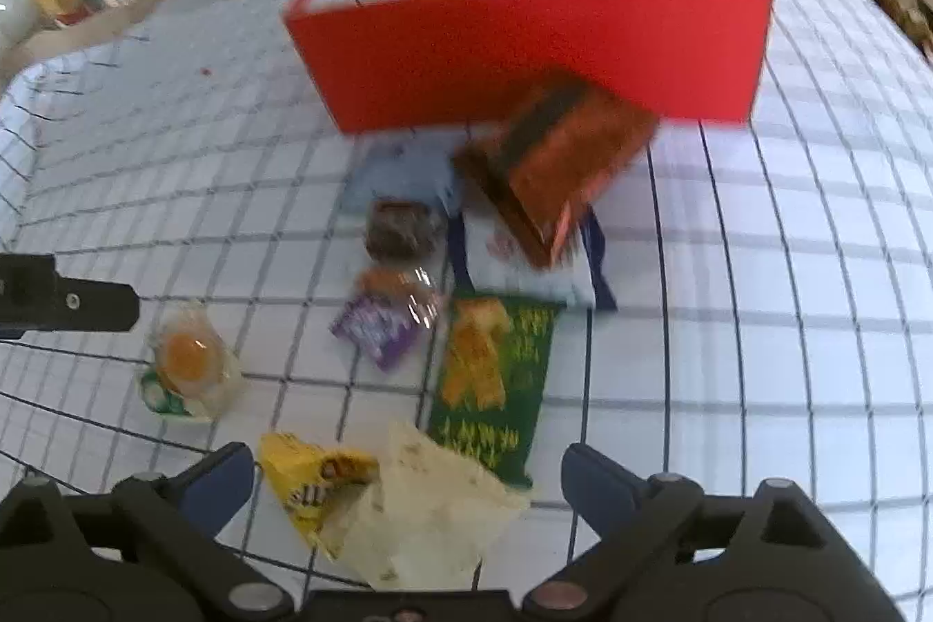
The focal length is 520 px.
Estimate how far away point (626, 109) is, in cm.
21.6
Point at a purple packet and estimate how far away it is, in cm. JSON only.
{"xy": [380, 327], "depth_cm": 25.5}
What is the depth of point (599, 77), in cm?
25.8
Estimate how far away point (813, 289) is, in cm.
21.0
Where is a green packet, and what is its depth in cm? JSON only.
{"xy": [484, 418], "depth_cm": 21.4}
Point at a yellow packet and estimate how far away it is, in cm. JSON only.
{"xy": [303, 473], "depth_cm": 20.2}
